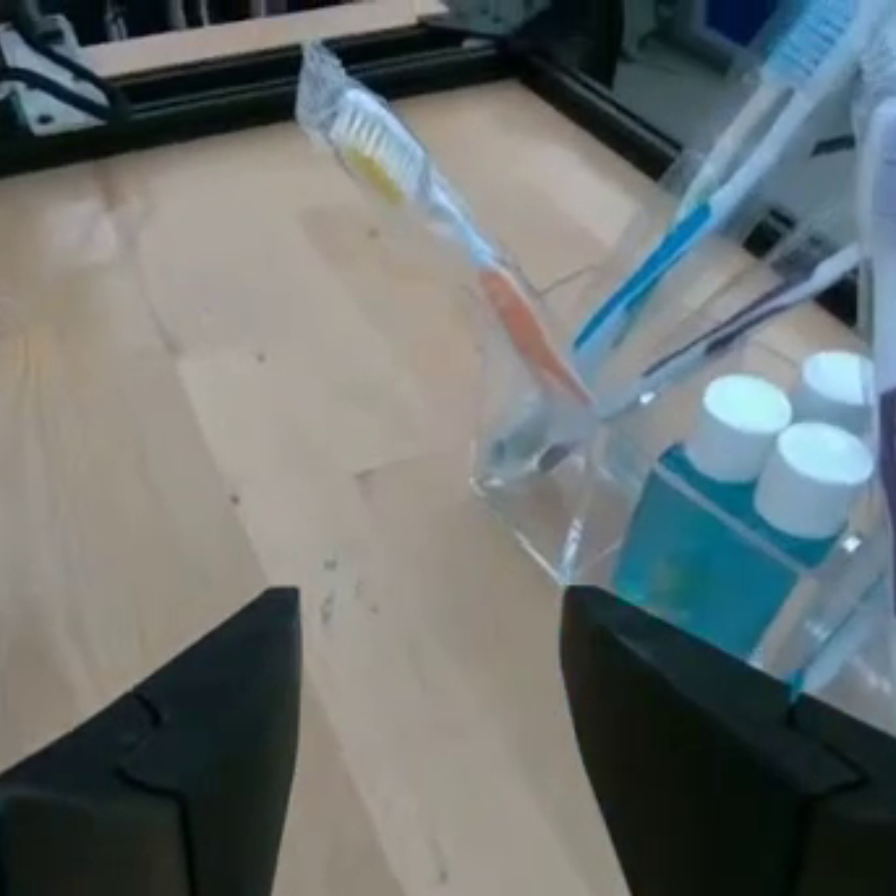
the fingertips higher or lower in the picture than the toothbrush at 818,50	lower
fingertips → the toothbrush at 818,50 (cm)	19.6
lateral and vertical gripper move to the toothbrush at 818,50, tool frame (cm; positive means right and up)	(10.9, 8.2)
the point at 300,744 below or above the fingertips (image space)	below
